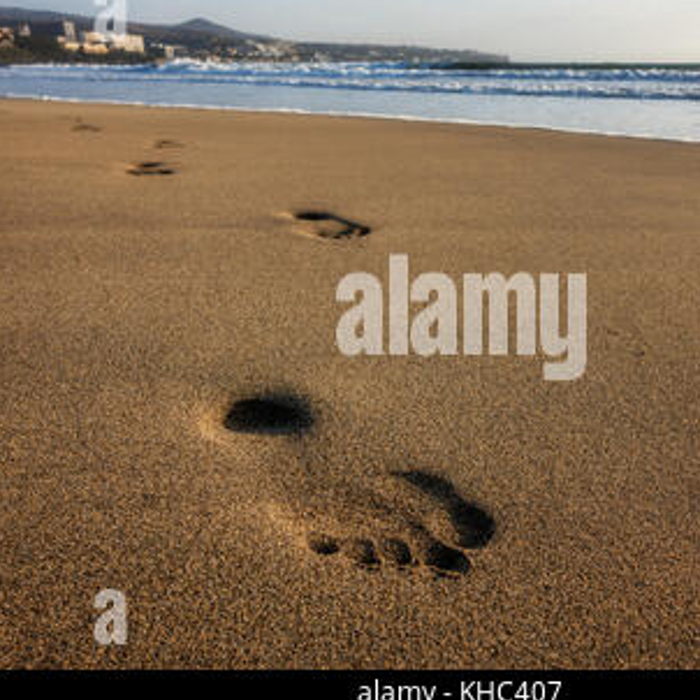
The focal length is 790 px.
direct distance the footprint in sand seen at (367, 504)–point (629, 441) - 16.8 centimetres
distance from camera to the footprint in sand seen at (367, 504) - 43.3 centimetres
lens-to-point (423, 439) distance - 48.9 centimetres
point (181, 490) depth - 43.1 centimetres
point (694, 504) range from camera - 43.7 centimetres
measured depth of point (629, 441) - 49.0 centimetres
